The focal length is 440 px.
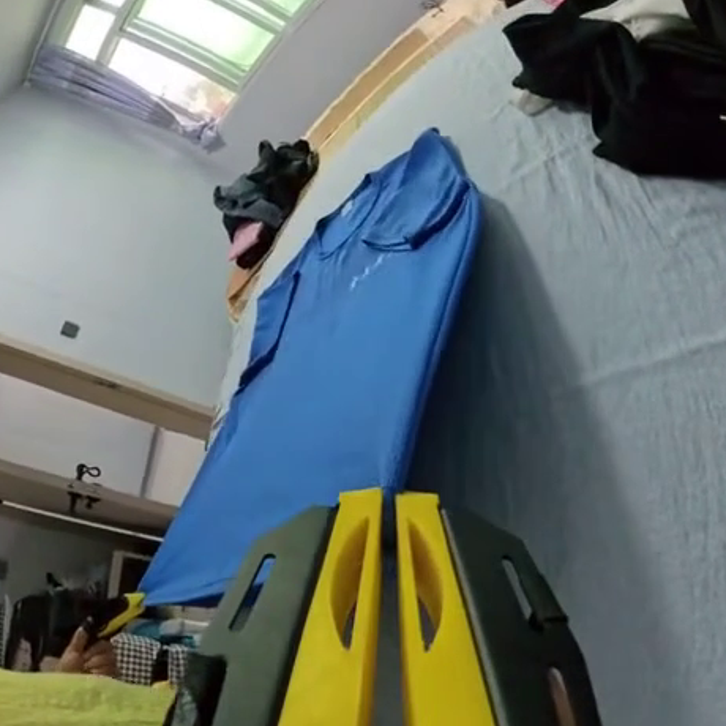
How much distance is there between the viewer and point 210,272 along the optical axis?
3429mm

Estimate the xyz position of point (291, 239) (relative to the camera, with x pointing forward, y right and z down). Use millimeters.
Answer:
(1129, -180, -320)

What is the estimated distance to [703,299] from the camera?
0.262m

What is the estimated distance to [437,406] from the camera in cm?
42.6

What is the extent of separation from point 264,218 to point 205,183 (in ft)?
6.224

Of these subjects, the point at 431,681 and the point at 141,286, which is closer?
the point at 431,681

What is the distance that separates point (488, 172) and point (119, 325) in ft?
9.554

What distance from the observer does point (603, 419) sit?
28.3 centimetres

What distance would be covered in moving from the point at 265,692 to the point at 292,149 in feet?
9.985

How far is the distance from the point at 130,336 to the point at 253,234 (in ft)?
3.748

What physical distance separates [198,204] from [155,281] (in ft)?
3.196

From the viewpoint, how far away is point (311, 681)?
2.30 inches

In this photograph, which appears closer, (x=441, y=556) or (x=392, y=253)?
(x=441, y=556)

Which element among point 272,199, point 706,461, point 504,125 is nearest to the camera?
point 706,461

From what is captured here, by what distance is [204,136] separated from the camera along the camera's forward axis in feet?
12.716

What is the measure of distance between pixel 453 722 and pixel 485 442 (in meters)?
0.320

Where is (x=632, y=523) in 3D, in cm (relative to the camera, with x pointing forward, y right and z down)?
(23.0, 17.0, 9.0)

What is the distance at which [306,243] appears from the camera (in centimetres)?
95.3

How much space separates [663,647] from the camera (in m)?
0.175

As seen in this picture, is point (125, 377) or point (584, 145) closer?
point (584, 145)

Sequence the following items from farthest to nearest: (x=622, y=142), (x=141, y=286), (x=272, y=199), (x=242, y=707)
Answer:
(x=141, y=286) > (x=272, y=199) > (x=622, y=142) > (x=242, y=707)

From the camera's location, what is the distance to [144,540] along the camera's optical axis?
76.64 inches

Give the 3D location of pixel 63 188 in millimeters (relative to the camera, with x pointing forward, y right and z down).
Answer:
(3120, -2371, -1593)
